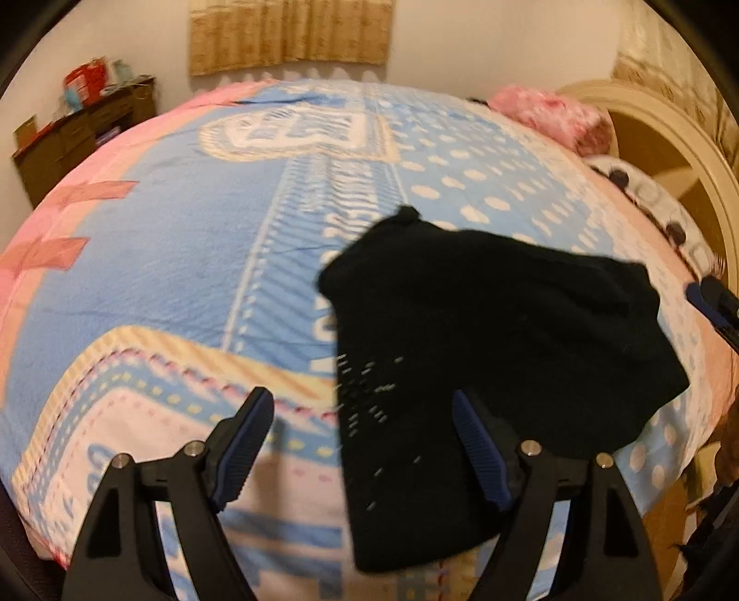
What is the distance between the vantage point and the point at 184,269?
0.177 m

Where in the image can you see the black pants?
(485, 333)

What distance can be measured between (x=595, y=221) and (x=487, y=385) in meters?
0.440

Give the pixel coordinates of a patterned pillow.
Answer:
(657, 207)

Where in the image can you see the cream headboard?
(670,137)

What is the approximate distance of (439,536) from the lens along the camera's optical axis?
3.31 inches

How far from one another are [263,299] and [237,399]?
6.5 cm

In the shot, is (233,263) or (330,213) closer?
(233,263)

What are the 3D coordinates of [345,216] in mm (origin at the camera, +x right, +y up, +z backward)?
(-13, 83, -227)

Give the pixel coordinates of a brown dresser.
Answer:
[78, 144]

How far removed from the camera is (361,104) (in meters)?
0.538

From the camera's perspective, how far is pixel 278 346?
15.2 cm

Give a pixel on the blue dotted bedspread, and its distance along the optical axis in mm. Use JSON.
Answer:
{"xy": [184, 260], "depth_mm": 183}

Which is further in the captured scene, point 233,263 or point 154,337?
point 233,263

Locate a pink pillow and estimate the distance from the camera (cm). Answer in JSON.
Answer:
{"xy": [548, 114], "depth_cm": 75.6}

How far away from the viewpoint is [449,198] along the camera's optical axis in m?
0.273

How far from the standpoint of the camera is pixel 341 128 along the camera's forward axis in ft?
1.279

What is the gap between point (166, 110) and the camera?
56.61 inches

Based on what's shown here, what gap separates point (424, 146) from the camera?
0.373 meters

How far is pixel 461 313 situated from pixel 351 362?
0.059m

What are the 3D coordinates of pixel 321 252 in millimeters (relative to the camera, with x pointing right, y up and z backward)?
(-28, 45, -195)

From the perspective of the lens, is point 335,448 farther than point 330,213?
No

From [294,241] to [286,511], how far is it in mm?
176
